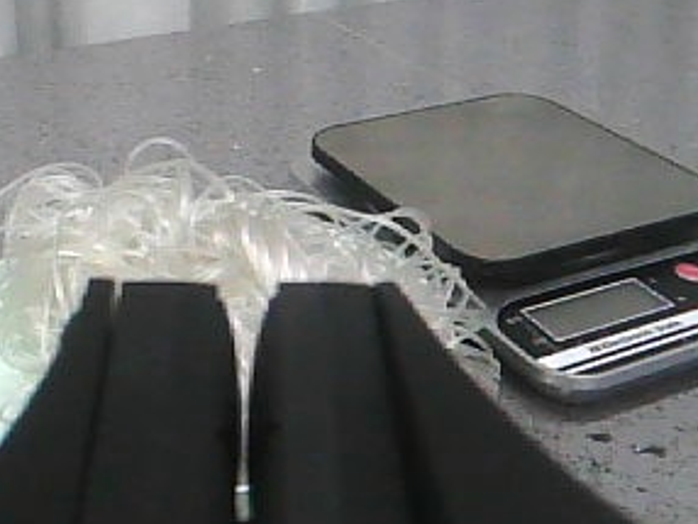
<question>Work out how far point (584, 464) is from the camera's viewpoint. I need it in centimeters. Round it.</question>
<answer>~41 centimeters</answer>
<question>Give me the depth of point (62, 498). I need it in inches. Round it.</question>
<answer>~3 inches</answer>
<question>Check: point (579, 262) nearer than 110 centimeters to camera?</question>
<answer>yes</answer>
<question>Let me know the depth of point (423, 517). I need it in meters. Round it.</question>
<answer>~0.09 meters</answer>
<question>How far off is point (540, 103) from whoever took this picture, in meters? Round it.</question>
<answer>~0.60 meters</answer>
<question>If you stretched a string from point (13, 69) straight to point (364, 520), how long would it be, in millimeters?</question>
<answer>~690 millimeters</answer>
